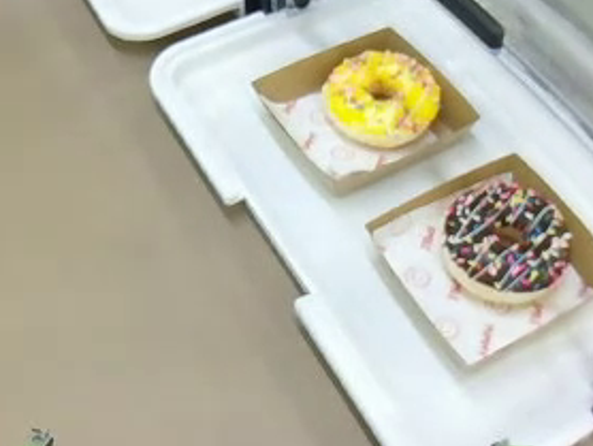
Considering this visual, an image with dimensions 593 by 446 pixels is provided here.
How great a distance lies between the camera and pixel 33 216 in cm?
59.7

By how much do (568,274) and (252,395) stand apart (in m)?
0.242

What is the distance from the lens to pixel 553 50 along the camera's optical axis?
41.8 cm

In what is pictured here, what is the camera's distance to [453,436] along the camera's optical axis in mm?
480

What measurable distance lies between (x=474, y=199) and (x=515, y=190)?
33 mm

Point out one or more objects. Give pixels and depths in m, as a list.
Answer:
- yellow donut [382, 99]: 0.632 m

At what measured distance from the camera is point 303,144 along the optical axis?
0.618 m

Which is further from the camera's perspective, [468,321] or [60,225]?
[60,225]

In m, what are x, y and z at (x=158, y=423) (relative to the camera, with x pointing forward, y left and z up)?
(0.499, 0.091, -0.134)

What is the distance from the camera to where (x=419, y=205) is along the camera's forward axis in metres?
0.569

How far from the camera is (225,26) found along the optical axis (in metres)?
0.683

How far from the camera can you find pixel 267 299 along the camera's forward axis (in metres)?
0.552

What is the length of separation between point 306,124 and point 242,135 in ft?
0.174

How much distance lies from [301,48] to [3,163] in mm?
282

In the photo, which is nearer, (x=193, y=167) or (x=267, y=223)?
(x=267, y=223)

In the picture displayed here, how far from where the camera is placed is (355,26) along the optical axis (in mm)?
701

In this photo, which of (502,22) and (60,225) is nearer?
(502,22)

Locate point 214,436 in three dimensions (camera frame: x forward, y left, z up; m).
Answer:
(0.494, 0.053, -0.140)
